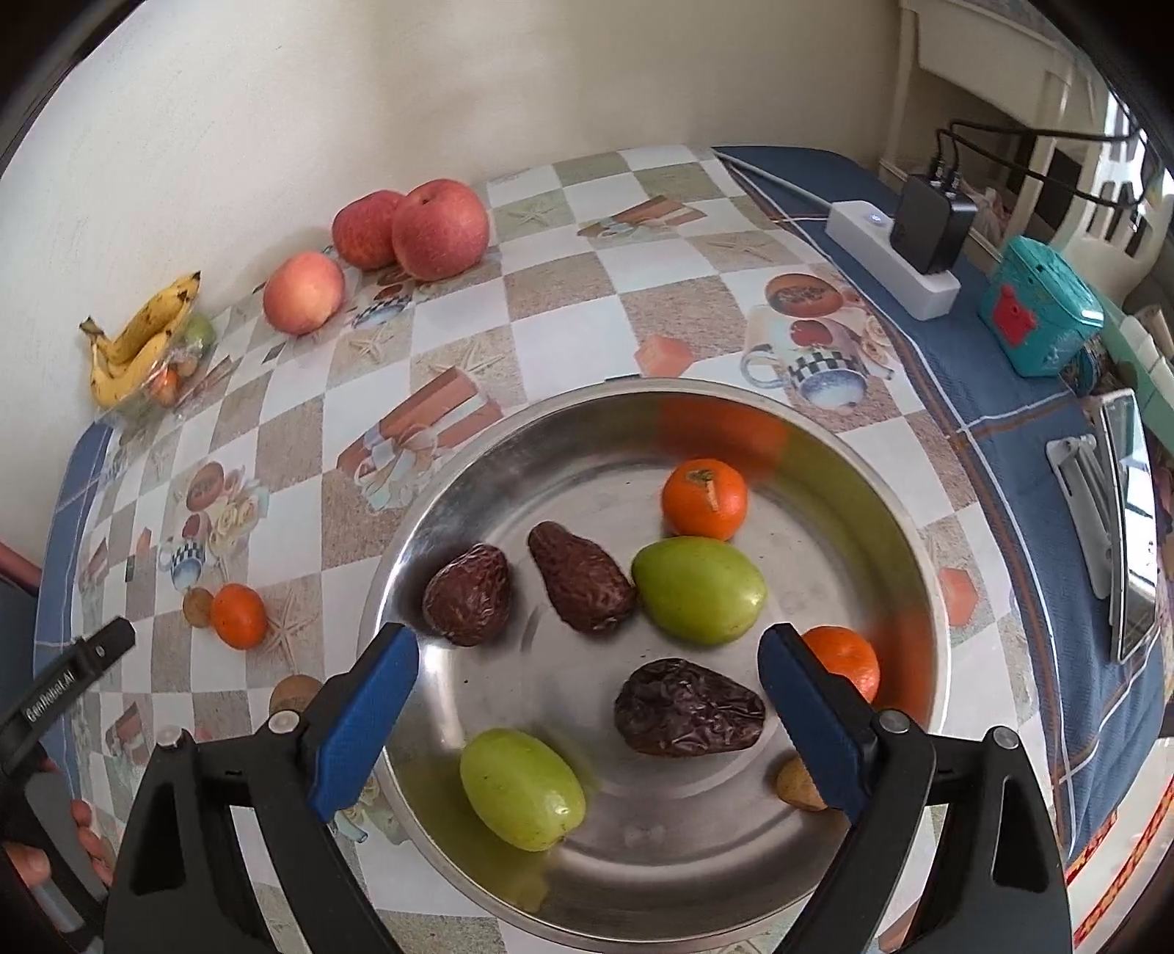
From this photo, how wide is the small brown fruit at (x=593, y=597), in inches? 1.1 in
From where this photo was taken, how far away is the steel bowl, in inches? 5.5 in
how far is it the steel bowl at (x=687, y=853) to the small brown fruit at (x=593, y=597)
(in inches) 4.6 in
